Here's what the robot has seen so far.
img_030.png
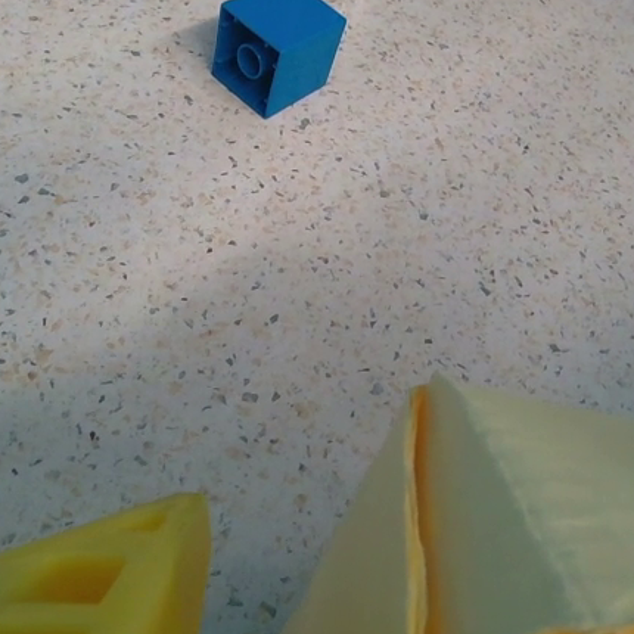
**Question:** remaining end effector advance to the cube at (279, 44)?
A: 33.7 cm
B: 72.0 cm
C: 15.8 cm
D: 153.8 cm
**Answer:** C: 15.8 cm

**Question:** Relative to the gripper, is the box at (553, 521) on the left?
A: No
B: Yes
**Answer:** A: No

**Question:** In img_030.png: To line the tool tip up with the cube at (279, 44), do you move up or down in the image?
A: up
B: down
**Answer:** A: up

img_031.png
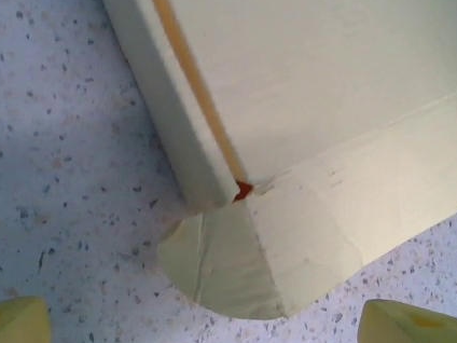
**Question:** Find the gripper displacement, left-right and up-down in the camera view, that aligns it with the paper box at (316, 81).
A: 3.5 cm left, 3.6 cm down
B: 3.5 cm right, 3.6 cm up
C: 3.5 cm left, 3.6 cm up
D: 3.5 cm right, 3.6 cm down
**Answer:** B: 3.5 cm right, 3.6 cm up

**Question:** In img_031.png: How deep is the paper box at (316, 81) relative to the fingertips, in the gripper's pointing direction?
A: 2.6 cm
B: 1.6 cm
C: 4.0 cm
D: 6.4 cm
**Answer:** D: 6.4 cm

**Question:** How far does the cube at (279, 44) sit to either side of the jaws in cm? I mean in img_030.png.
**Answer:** 0.7 cm left

